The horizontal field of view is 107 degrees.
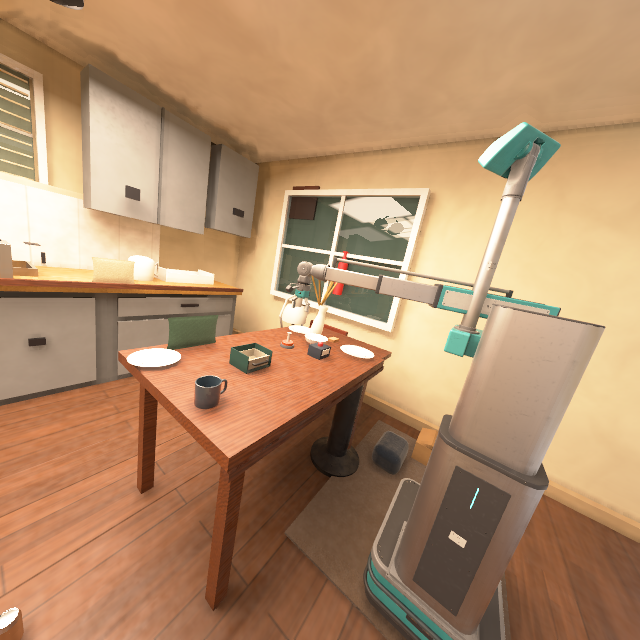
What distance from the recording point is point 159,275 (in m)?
2.562

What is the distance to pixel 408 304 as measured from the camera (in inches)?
96.07

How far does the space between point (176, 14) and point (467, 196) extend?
7.894ft

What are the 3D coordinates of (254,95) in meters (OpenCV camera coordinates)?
(-0.564, -1.935, 2.029)

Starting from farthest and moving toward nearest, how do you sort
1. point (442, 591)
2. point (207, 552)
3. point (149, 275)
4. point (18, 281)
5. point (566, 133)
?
1. point (149, 275)
2. point (566, 133)
3. point (18, 281)
4. point (207, 552)
5. point (442, 591)

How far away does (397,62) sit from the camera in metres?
1.463

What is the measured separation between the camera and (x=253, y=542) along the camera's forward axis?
46.61 inches

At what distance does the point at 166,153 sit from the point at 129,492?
2852 millimetres

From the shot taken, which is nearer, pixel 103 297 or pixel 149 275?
pixel 103 297

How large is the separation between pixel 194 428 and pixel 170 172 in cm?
273.2

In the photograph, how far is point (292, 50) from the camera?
152.5 cm

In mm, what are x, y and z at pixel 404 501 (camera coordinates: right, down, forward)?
(454, 975, 1265)

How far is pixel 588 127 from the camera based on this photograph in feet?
5.465

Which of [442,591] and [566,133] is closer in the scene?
[442,591]

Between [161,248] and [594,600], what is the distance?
4517mm

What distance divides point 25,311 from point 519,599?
3405 millimetres

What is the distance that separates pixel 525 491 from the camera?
26.58 inches

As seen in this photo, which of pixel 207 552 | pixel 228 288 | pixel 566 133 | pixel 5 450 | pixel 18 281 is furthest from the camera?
pixel 228 288

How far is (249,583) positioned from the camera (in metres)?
1.034

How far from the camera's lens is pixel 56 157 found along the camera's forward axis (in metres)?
2.116

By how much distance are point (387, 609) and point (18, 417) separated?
250.0cm

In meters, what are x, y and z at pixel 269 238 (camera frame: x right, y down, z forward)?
(-0.746, -1.204, 3.479)
